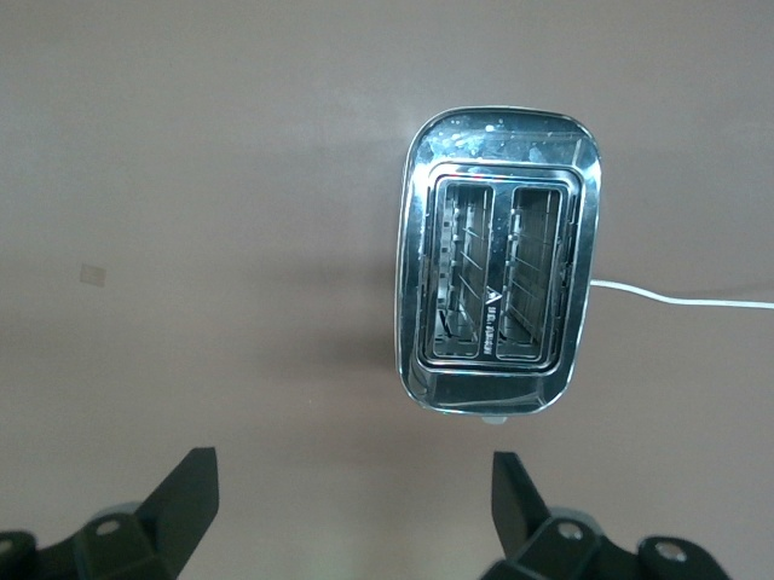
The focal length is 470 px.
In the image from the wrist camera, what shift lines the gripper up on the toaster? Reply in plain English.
Approximately 10.0 cm right and 4.8 cm up.
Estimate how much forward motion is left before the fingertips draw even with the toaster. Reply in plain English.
Estimated 21.6 cm.
